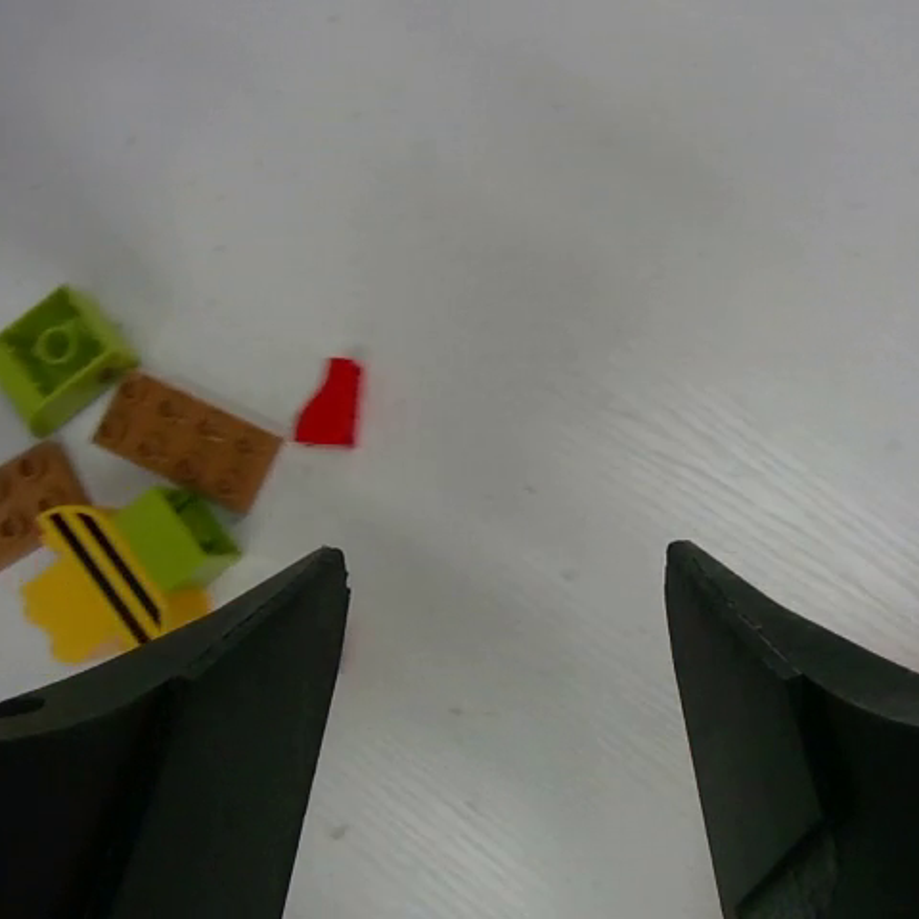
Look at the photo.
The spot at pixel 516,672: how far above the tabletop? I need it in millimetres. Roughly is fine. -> Relative to the tabletop, the height of the spot at pixel 516,672 is 0 millimetres.
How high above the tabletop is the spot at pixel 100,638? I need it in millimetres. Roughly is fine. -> Relative to the tabletop, the height of the spot at pixel 100,638 is 31 millimetres.
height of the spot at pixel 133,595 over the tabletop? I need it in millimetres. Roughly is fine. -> Measured up from the tabletop, the spot at pixel 133,595 is at 31 millimetres.
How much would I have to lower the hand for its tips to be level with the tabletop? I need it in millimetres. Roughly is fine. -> The fingertips are 130 millimetres off the tabletop.
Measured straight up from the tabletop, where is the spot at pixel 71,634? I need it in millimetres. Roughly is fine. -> Measured up from the tabletop, the spot at pixel 71,634 is at 30 millimetres.
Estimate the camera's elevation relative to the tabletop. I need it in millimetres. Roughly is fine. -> The camera is 280 millimetres above the tabletop.
